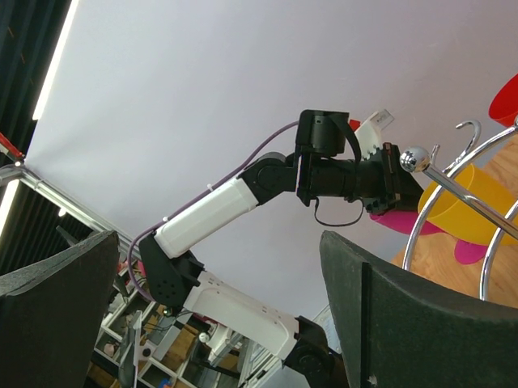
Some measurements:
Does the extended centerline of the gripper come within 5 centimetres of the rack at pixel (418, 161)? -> no
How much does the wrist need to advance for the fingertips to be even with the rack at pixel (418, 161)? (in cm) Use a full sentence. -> The gripper's remaining advance to be level with the rack at pixel (418, 161) is 4.2 centimetres.
